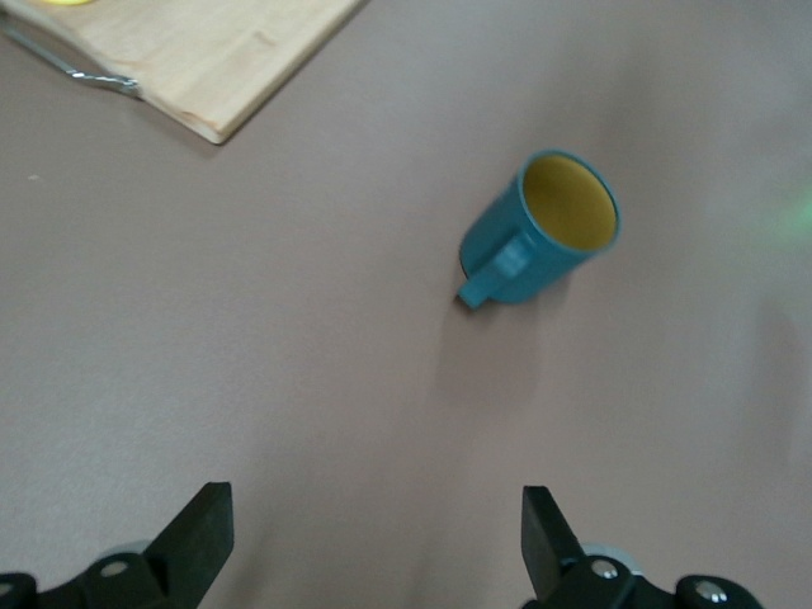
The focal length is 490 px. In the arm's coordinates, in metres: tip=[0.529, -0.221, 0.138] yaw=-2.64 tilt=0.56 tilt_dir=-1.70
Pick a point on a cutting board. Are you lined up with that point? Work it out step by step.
Cutting board: pixel (207, 60)
Going straight down, the gripper lands at: (309, 495)
Offset right in the image ≈ -0.094 m
Offset up in the image ≈ 0.299 m
Image right, in the arm's axes = (cos(yaw), sin(yaw)) = (cos(-2.64), sin(-2.64)) = (-0.877, -0.481)
Image up, in the arm's axes = (-sin(yaw), cos(yaw)) = (0.481, -0.877)
Move = offset right × image right + offset up × image up = -0.094 × (-0.877, -0.481) + 0.299 × (0.481, -0.877) = (0.226, -0.217) m
Target = tip + move = (0.529, -0.221) + (0.226, -0.217) = (0.755, -0.438) m
Distance to move = √(0.226² + (-0.217)²) = 0.313 m
Lined up (within 0.02 m)? 0.313 ≥ 0.02, so no
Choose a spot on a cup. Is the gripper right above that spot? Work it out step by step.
Cup: pixel (553, 218)
Going straight down, the gripper lands at: (309, 495)
Offset right in the image ≈ 0.164 m
Offset up in the image ≈ 0.193 m
Image right, in the arm's axes = (cos(yaw), sin(yaw)) = (cos(-2.64), sin(-2.64)) = (-0.877, -0.481)
Image up, in the arm's axes = (-sin(yaw), cos(yaw)) = (0.481, -0.877)
Move = offset right × image right + offset up × image up = 0.164 × (-0.877, -0.481) + 0.193 × (0.481, -0.877) = (-0.051, -0.248) m
Target = tip + move = (0.529, -0.221) + (-0.051, -0.248) = (0.478, -0.469) m
Distance to move = √((-0.051)² + (-0.248)²) = 0.253 m
Lined up (within 0.02 m)? 0.253 ≥ 0.02, so no
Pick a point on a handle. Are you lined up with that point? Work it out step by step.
Handle: pixel (517, 253)
Going straight down, the gripper lands at: (309, 495)
Offset right in the image ≈ 0.110 m
Offset up in the image ≈ 0.142 m
Image right, in the arm's axes = (cos(yaw), sin(yaw)) = (cos(-2.64), sin(-2.64)) = (-0.877, -0.481)
Image up, in the arm's axes = (-sin(yaw), cos(yaw)) = (0.481, -0.877)
Move = offset right × image right + offset up × image up = 0.110 × (-0.877, -0.481) + 0.142 × (0.481, -0.877) = (-0.028, -0.177) m
Target = tip + move = (0.529, -0.221) + (-0.028, -0.177) = (0.501, -0.398) m
Distance to move = √((-0.028)² + (-0.177)²) = 0.179 m
Lined up (within 0.02 m)? 0.179 ≥ 0.02, so no
